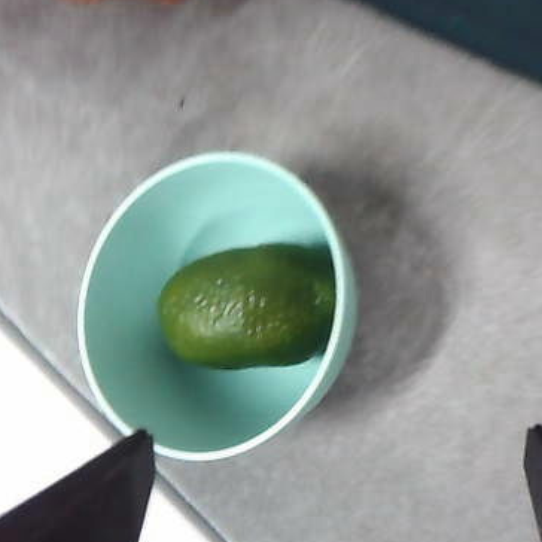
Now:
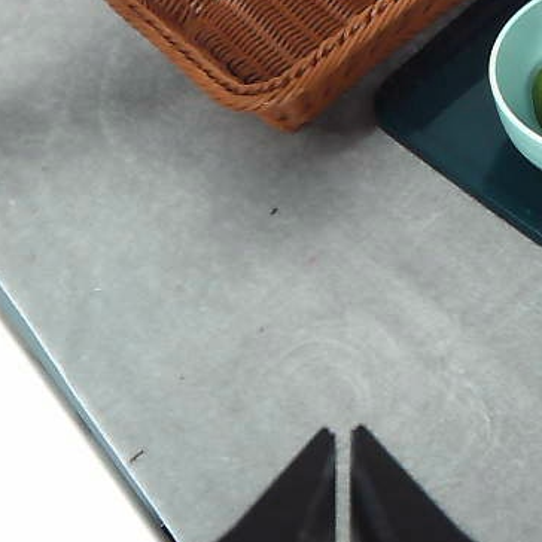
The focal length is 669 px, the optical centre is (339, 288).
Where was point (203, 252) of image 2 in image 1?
[122, 171]
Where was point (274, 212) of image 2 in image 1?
[182, 104]
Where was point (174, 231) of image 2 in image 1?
[90, 155]
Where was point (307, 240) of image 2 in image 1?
[222, 127]
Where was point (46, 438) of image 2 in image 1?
[28, 400]
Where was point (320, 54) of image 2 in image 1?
out of view
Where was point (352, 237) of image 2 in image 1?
[267, 111]
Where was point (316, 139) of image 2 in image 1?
out of view
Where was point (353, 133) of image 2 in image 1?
out of view
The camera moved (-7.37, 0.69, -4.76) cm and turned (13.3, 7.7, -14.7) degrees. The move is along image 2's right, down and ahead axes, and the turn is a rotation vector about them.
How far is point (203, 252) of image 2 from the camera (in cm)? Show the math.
Same point in image 1: (122, 171)
Lens distortion: small
Corrected for the turn = (122, 171) rotated by (-13.3, -7.7, 14.7) degrees = (43, 260)
Shift in x = 43 - 203 = -160 px
Pixels from centre = 43 - 339 = -296 px
Depth = (focal length * move right - pixels from centre * move ahead) / shift = (669 * (-7.37) - (-296) * (-4.76)) / (-160) = (-4930.53 - 1408.96) / (-160) = -6339.49 / (-160) = 39.6 cm
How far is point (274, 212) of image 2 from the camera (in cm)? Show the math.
Same point in image 1: (182, 104)
Lens distortion: small
Corrected for the turn = (182, 104) rotated by (-13.3, -7.7, 14.7) degrees = (126, 214)
Shift in x = 126 - 274 = -148 px
Pixels from centre = 126 - 339 = -213 px
Depth = (focal length * move right - pixels from centre * move ahead) / shift = (669 * (-7.37) - (-213) * (-4.76)) / (-148) = (-4930.53 - 1013.88) / (-148) = -5944.41 / (-148) = 40.2 cm
